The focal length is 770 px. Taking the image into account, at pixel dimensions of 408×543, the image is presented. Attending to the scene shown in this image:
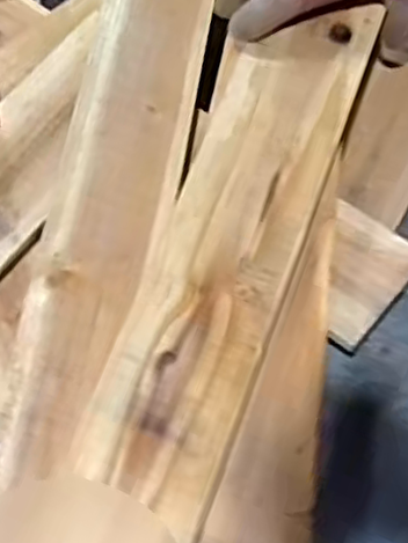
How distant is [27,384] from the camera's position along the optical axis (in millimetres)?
450

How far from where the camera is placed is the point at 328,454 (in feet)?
1.600

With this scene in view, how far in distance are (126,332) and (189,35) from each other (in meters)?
0.240

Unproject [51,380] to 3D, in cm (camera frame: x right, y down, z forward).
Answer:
(-9.1, 6.5, 45.4)

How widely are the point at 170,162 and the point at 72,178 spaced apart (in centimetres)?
7.1

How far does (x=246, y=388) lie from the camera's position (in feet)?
1.415

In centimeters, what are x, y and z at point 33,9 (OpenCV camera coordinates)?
(-13.7, -21.0, 60.7)

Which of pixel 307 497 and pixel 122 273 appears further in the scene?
pixel 122 273

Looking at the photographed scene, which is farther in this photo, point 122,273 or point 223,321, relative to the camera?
point 122,273

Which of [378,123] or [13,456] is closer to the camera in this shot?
[13,456]

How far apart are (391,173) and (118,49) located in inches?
8.49

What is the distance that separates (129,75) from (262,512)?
301 millimetres

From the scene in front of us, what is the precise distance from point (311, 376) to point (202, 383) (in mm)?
64

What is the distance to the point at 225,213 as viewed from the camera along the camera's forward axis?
0.470 meters

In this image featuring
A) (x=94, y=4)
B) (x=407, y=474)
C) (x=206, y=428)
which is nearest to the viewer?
(x=206, y=428)

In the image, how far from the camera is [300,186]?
483 mm

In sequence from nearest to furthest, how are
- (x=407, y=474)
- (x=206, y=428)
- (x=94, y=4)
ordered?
(x=206, y=428) → (x=407, y=474) → (x=94, y=4)

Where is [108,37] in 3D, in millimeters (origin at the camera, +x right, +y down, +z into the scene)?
(-68, -165, 538)

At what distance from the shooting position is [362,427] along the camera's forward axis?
1.636ft

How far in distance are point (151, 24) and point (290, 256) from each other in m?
0.207

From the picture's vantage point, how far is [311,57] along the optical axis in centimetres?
52.1

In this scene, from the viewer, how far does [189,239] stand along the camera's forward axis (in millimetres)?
464

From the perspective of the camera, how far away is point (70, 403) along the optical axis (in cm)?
45.3
